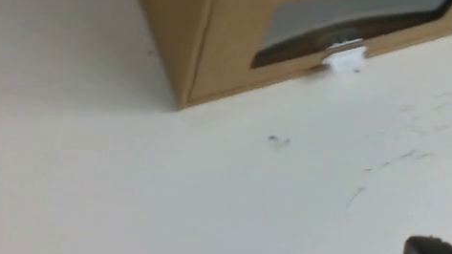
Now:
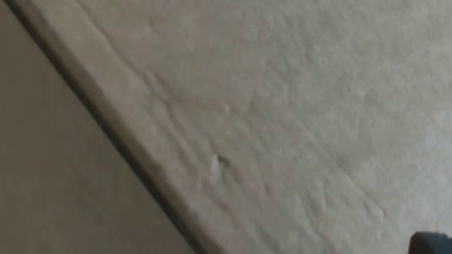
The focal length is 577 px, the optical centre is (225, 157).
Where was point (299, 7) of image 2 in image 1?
out of view
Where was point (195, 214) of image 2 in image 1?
out of view
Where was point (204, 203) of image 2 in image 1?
out of view
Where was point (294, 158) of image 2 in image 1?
out of view
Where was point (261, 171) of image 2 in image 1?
out of view
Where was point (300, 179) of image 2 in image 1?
out of view
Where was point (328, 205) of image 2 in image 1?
out of view
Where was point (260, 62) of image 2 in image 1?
out of view
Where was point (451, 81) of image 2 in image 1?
out of view
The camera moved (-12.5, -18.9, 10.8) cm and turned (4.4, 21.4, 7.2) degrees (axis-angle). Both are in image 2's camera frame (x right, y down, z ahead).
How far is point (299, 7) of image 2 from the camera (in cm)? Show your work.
In image 1: out of view, so can't triangulate
Depth ~ 18.8 cm
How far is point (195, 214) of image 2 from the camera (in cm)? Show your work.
In image 1: out of view, so can't triangulate
Depth ~ 12.2 cm
